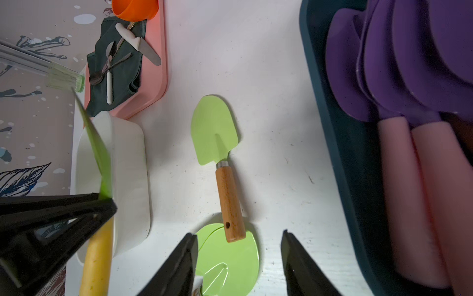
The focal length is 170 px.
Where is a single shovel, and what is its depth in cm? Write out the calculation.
Pixel: (217, 133)
Edge pixels: (204, 96), (241, 239)
Apparent size = √((241 - 204)² + (239 - 96)²) = 148 px
Real size ≈ 19.2 cm
Depth = focal length · real size / apparent size = 170 · 19.2 / 148 = 22.1 cm
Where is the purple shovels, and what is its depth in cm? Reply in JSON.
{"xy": [383, 76], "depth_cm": 12.0}
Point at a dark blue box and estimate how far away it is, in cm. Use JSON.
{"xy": [340, 153], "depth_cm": 10.7}
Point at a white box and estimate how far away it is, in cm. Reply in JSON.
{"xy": [128, 153], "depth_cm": 28.9}
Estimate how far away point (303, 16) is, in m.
0.129
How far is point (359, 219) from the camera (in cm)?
10.3
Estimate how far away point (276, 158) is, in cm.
19.6
